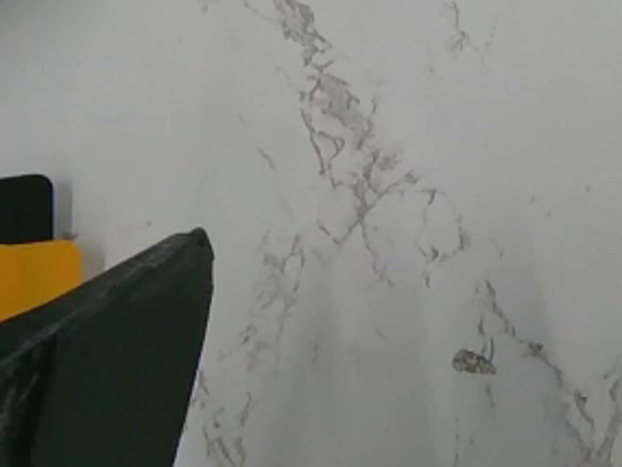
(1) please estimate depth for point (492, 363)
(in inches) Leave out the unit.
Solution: 8.3
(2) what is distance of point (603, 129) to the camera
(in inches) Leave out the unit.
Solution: 9.1
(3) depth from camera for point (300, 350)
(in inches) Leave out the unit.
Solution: 8.7
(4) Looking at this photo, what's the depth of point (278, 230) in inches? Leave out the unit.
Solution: 9.3
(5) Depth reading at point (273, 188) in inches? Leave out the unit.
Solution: 9.5
